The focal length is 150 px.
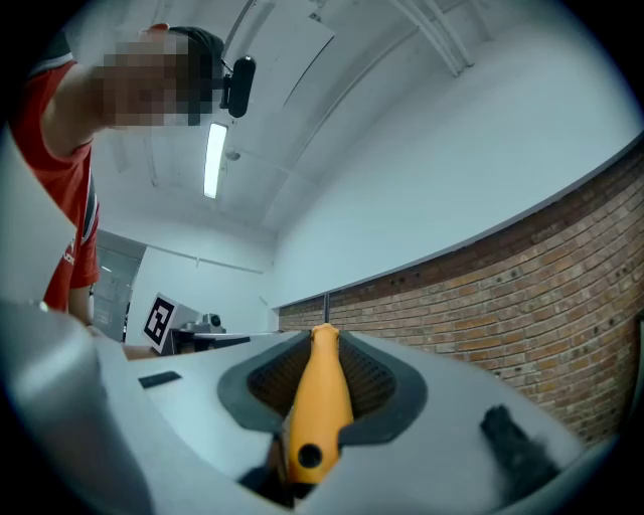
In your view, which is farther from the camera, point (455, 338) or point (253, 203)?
point (253, 203)

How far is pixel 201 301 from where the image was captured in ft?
7.326

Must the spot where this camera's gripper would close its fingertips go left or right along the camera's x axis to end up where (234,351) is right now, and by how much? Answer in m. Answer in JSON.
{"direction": "left", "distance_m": 0.037}

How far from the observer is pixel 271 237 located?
139.52 inches

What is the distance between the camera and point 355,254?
1.289 meters

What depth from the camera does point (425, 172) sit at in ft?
2.860

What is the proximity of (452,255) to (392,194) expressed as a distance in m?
0.630

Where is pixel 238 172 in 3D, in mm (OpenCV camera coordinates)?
(-1403, -1423, 2156)

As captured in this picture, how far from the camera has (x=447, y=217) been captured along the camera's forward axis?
0.718 meters

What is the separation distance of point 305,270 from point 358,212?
102.5 cm

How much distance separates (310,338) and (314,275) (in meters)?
1.680

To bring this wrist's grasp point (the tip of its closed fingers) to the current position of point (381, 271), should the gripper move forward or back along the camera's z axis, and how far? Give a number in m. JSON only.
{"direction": "forward", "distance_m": 0.928}

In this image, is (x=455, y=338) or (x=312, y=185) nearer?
(x=455, y=338)

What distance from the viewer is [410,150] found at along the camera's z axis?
39.39 inches

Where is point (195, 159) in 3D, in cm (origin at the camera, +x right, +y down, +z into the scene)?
(-211.0, -162.9, 181.2)

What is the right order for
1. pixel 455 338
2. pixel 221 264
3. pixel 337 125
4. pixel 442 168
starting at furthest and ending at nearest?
pixel 221 264 > pixel 337 125 > pixel 442 168 > pixel 455 338

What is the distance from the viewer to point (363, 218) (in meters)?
1.306

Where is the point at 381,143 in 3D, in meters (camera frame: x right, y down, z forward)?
(0.608, -1.181, 1.295)

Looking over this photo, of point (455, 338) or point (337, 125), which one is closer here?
point (455, 338)

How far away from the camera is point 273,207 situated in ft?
9.585

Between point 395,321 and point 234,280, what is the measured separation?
9.354 feet

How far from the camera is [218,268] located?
8.619ft

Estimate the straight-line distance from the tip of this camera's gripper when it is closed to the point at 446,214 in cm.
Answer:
99.9

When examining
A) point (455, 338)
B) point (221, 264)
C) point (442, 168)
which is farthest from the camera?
point (221, 264)

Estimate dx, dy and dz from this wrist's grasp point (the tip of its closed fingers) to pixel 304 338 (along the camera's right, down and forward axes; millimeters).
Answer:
(-6, 4, -8)

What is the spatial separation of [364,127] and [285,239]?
2349 mm

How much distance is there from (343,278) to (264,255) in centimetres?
244.9
